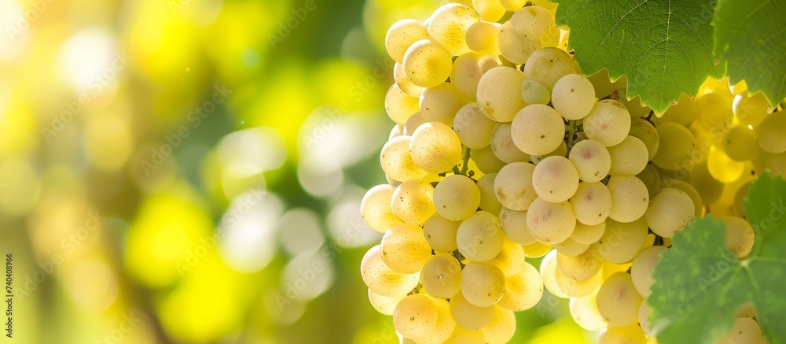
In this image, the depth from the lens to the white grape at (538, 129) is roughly 8.2in.
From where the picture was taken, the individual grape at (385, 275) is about 9.4in away.
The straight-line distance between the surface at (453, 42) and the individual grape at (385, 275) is 2.7in.
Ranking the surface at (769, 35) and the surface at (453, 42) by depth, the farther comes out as the surface at (453, 42).
